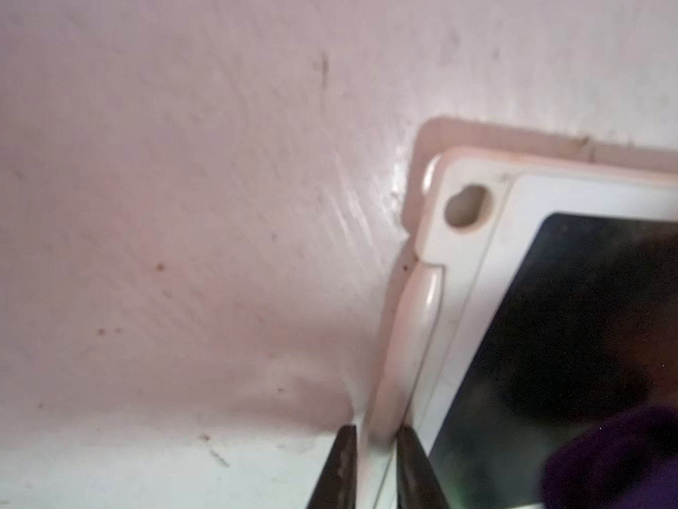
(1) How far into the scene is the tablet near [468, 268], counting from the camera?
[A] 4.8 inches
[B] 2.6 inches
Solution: B
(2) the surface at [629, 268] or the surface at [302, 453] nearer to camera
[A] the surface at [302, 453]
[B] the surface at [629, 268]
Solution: B
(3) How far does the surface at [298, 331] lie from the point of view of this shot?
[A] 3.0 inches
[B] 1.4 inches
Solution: A
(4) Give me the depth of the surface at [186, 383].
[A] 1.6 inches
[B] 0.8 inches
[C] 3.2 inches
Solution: C
